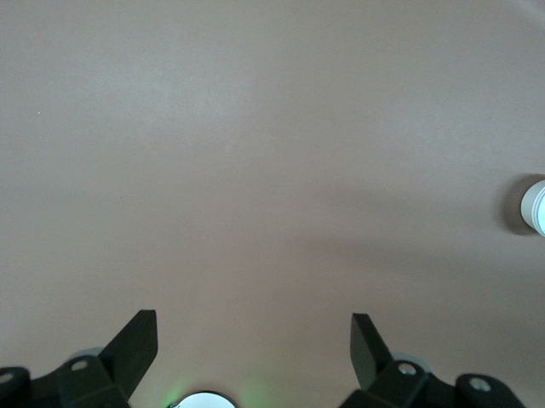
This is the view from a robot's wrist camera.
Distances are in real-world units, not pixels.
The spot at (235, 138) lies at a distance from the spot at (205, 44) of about 6.7 in.
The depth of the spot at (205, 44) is 22.5 in.
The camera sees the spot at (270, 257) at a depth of 25.5 in.
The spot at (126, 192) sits 24.5 in from the camera.
